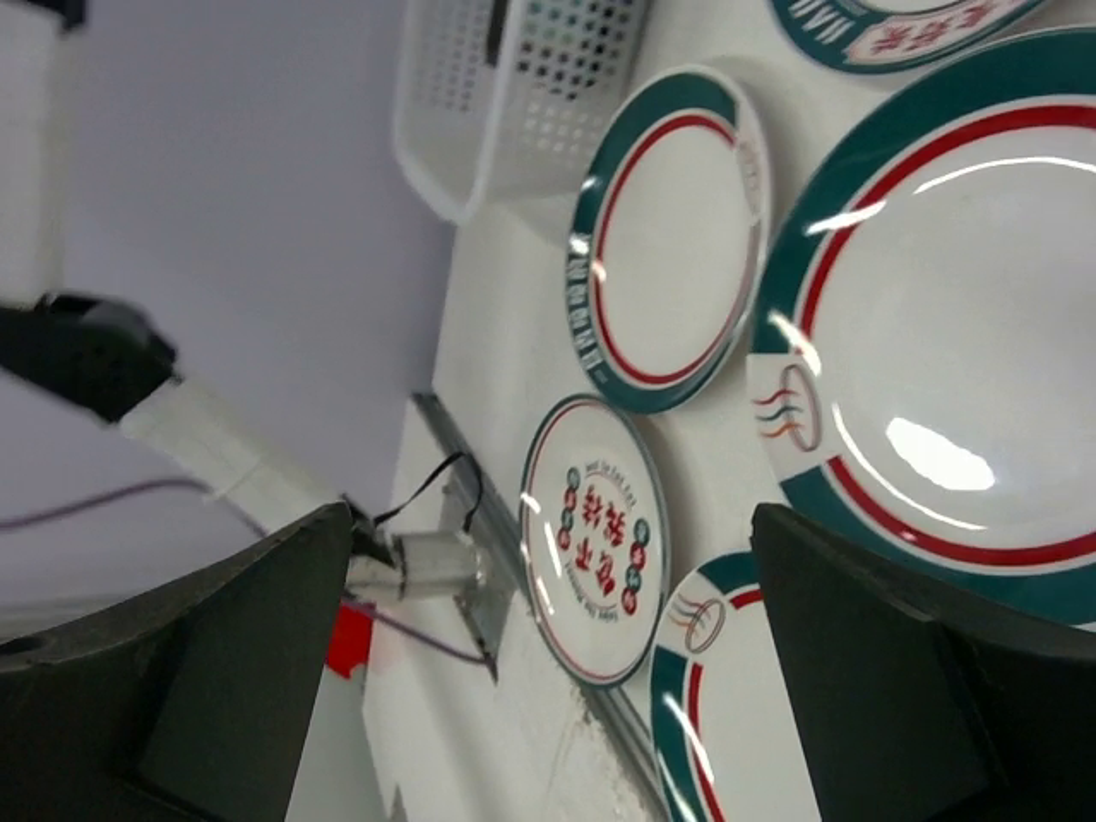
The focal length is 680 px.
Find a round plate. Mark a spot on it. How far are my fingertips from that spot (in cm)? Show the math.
Where the fingertips would meet: pixel (547, 521), depth ≈ 14.9 cm
Round plate: pixel (591, 509), depth ≈ 48.4 cm
Forward = object depth − fingertip depth = 48.4 − 14.9 = 33.5 cm
Right of the fingertips ≈ 2.7 cm
Down from the fingertips ≈ 4.4 cm
Distance = √(forward² + right² + down²) = √(33.5² + 2.7² + 4.4²) = 33.9 cm
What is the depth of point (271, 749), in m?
0.107
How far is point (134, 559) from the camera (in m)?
0.858
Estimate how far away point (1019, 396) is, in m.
0.230
